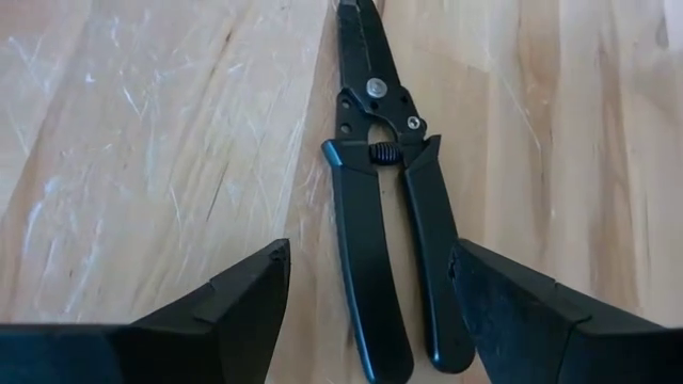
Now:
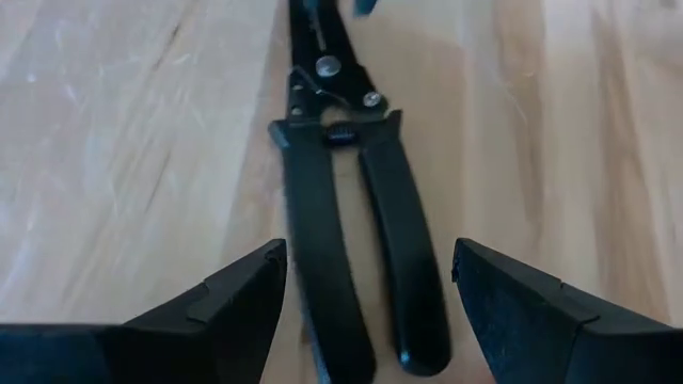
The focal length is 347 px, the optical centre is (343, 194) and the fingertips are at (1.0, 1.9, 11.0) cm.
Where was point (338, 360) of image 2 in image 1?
[383, 360]
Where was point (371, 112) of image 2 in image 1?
[413, 134]
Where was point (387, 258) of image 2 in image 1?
[421, 266]
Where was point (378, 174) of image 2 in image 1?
[419, 194]
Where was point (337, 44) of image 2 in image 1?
[382, 65]
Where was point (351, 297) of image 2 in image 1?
[393, 301]
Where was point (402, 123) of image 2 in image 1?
[440, 146]
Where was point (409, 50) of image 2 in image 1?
[443, 73]
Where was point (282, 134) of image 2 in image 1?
[335, 153]
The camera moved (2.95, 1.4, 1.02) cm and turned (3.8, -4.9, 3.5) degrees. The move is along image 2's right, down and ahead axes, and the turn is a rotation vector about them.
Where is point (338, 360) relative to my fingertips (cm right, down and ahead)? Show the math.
Same point in image 1: (383, 360)
Lens distortion: small
Without the rotation = (383, 360) rotated by (-3.8, 4.9, -3.5) degrees = (427, 388)
Shift in x = 427 - 338 = 89 px
Pixels from centre = 427 - 343 = 84 px
Depth = (focal length * move right - pixels from centre * move ahead) / shift = (347 * 2.95 - 84 * 1.02) / 89 = (1023.65 - 85.68) / 89 = 937.97 / 89 = 10.5 cm
Right of the camera = (x - centre x) * depth / focal length = (338 - 343) * 10.5 / 347 = -0.2 cm
Down from the camera = (y - centre y) * depth / focal length = (360 - 194) * 10.5 / 347 = 5.0 cm
Offset = (right, down, depth) - fingertips = (-0.2, 5.0, 10.5) - (1.0, 1.9, 11.0) = (-1.2, 3.1, -0.5) cm
If I closed now, would that point be between the fingertips? no
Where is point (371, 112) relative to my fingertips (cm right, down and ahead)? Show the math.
Same point in image 1: (413, 134)
Lens distortion: small
Without the rotation = (413, 134) rotated by (-3.8, 4.9, -3.5) degrees = (440, 151)
Shift in x = 440 - 371 = 69 px
Pixels from centre = 440 - 343 = 97 px
Depth = (focal length * move right - pixels from centre * move ahead) / shift = (347 * 2.95 - 97 * 1.02) / 69 = (1023.65 - 98.94) / 69 = 924.71 / 69 = 13.4 cm
Right of the camera = (x - centre x) * depth / focal length = (371 - 343) * 13.4 / 347 = 1.1 cm
Down from the camera = (y - centre y) * depth / focal length = (112 - 194) * 13.4 / 347 = -3.2 cm
Offset = (right, down, depth) - fingertips = (1.1, -3.2, 13.4) - (1.0, 1.9, 11.0) = (0.1, -5.1, 2.4) cm
If I closed now, would that point be between the fingertips? no
